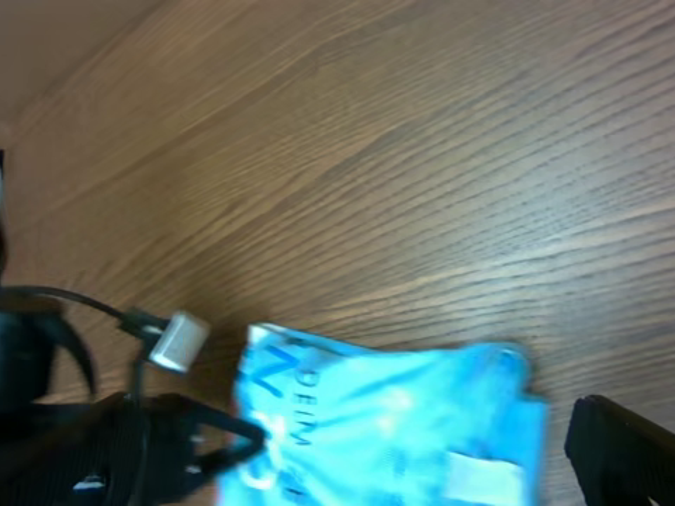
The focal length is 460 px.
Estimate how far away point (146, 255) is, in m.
0.473
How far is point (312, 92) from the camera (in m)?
0.399
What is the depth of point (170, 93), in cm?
47.6
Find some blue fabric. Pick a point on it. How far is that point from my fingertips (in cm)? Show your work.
Where the fingertips would meet: at (354, 418), depth ≈ 9.5 cm
Blue fabric: at (367, 412), depth ≈ 31.8 cm
Ahead = object depth - fingertip depth = 31.8 - 9.5 = 22.3 cm
Right of the fingertips ≈ 0.9 cm
Down from the fingertips ≈ 7.8 cm
Distance = √(ahead² + right² + down²) = √(22.3² + 0.9² + 7.8²) = 23.6 cm
